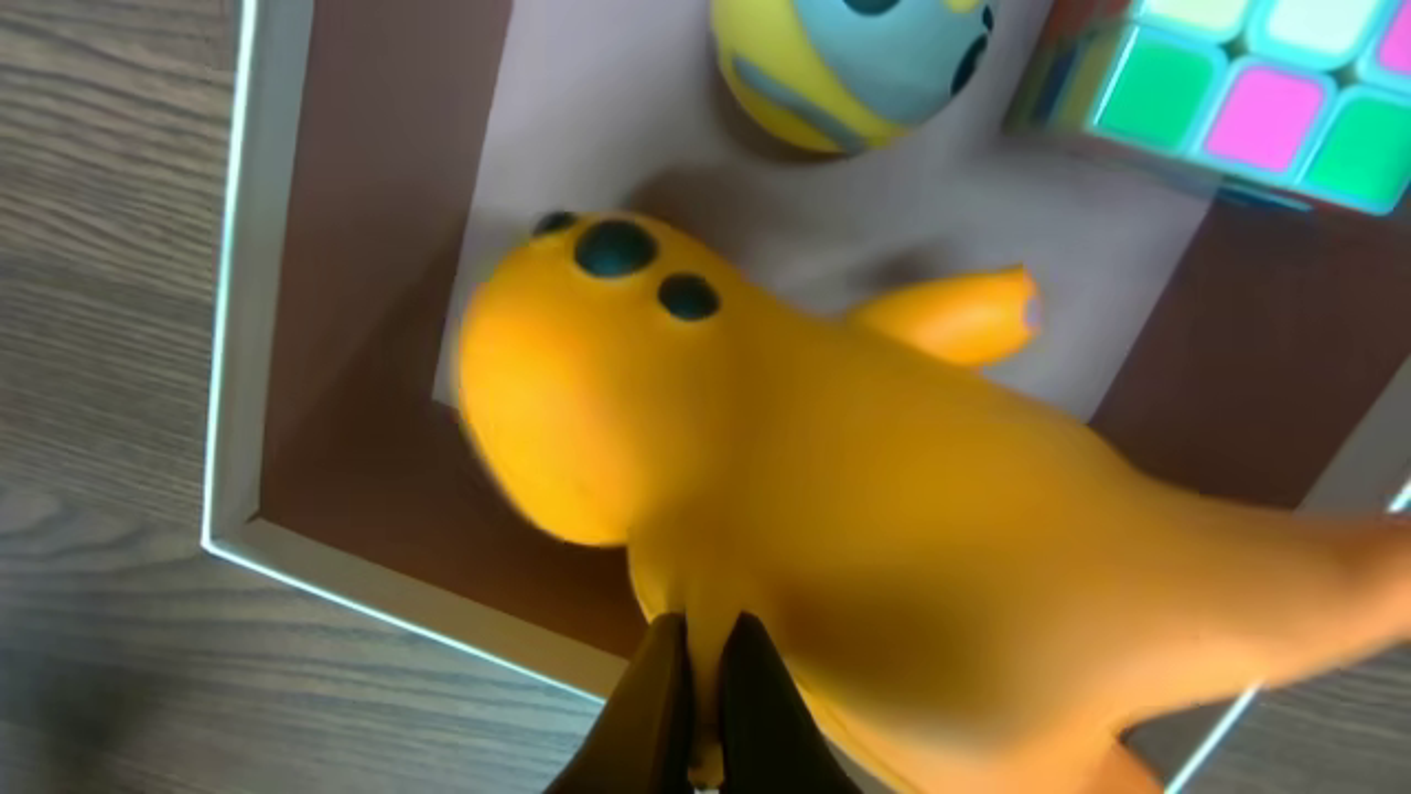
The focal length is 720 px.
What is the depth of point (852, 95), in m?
0.140
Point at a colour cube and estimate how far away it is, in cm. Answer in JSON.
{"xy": [1251, 89], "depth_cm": 12.1}
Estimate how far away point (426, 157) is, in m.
0.173
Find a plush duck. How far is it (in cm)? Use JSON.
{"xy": [1010, 598], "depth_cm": 9.9}
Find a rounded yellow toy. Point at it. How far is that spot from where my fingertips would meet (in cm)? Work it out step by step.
Where the fingertips would meet: pixel (697, 656), depth ≈ 9.5 cm
Rounded yellow toy: pixel (845, 69), depth ≈ 13.5 cm
Ahead = object depth - fingertip depth = 13.5 - 9.5 = 4.0 cm
Right of the fingertips ≈ 2.8 cm
Down from the fingertips ≈ -9.6 cm
Total distance = √(ahead² + right² + down²) = √(4.0² + 2.8² + (-9.6)²) = 10.8 cm
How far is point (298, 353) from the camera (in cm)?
14.7
